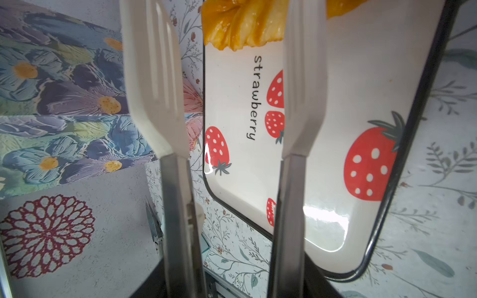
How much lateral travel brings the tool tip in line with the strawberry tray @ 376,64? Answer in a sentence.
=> The left/right gap between the gripper fingers and the strawberry tray @ 376,64 measures 4.8 inches right.
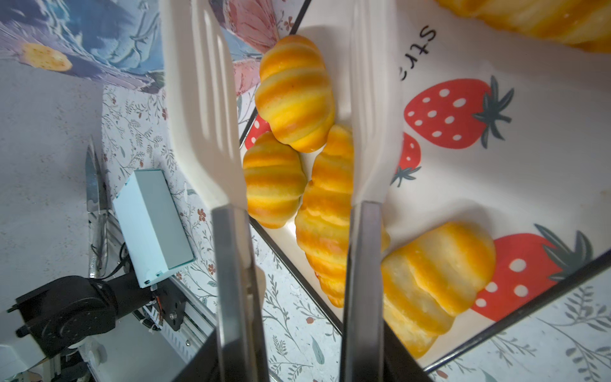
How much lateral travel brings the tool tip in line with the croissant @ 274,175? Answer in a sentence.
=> The left/right gap between the gripper fingers and the croissant @ 274,175 measures 0.9 inches left.
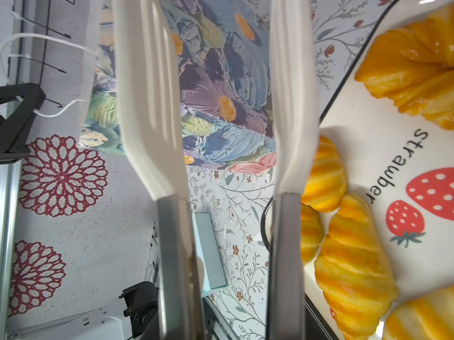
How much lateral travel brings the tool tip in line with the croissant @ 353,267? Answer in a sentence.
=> The left/right gap between the gripper fingers and the croissant @ 353,267 measures 4.7 inches right.
